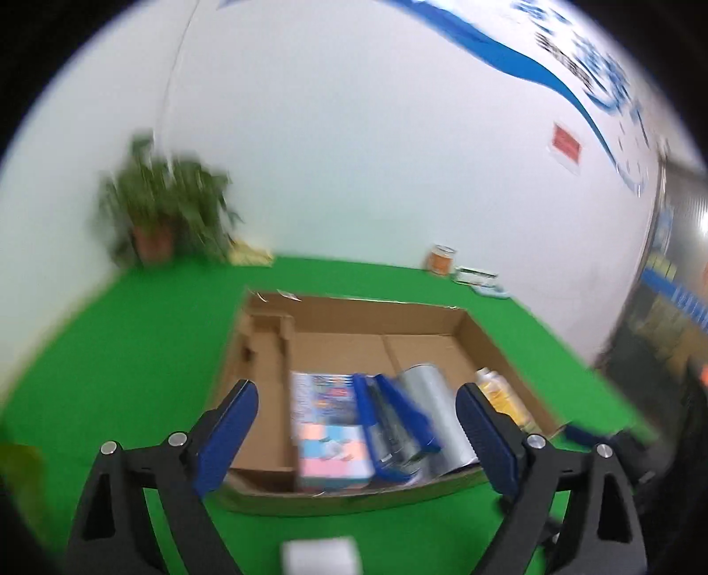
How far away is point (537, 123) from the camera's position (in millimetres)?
752

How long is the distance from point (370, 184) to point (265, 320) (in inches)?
24.22

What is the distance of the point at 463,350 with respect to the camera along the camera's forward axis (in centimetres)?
53.3

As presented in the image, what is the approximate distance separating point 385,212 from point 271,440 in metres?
0.81

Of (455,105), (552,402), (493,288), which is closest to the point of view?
(552,402)

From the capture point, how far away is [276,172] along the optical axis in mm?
761

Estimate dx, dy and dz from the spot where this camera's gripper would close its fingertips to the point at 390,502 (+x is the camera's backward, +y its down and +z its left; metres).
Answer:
(-0.088, 0.161, -0.035)

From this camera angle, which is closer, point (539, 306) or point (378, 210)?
point (378, 210)

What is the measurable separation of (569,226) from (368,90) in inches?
43.95

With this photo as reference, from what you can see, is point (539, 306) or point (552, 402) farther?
point (539, 306)

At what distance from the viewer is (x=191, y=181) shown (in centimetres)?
59.4

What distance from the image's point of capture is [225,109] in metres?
0.62

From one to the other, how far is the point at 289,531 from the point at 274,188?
2.821ft

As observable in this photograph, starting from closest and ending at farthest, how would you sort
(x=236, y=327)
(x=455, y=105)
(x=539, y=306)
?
(x=236, y=327) < (x=455, y=105) < (x=539, y=306)

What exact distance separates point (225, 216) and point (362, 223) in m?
0.46

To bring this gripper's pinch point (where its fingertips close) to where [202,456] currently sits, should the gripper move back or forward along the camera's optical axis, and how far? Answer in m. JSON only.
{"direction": "back", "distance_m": 0.067}

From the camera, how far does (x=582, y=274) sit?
1163 mm

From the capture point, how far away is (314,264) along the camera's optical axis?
2.821 ft

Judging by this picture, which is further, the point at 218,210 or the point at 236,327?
the point at 218,210

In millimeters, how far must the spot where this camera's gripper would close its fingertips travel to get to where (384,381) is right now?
139

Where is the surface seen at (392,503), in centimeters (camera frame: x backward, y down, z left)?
(-22.3, 20.1, -3.8)

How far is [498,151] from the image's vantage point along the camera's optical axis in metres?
0.81

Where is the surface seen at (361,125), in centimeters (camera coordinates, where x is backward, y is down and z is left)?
(-72.7, -56.9, -2.0)

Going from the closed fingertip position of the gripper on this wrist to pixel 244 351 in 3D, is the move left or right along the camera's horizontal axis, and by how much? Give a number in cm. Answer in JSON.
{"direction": "left", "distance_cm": 15.5}

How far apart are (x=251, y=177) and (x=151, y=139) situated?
36.9 cm

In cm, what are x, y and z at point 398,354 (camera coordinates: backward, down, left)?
(-49.4, 9.0, -8.1)

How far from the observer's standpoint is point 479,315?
29.21 inches
